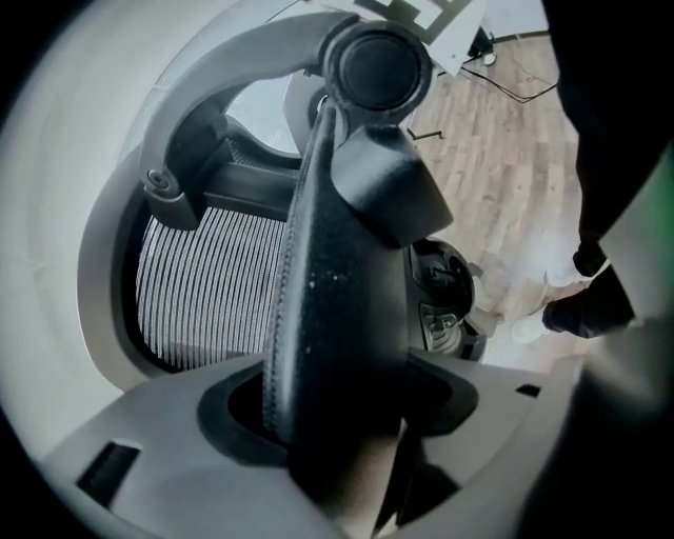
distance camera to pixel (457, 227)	84.9 centimeters
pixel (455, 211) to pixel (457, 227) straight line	12.6 centimeters
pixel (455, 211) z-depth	87.1 centimeters
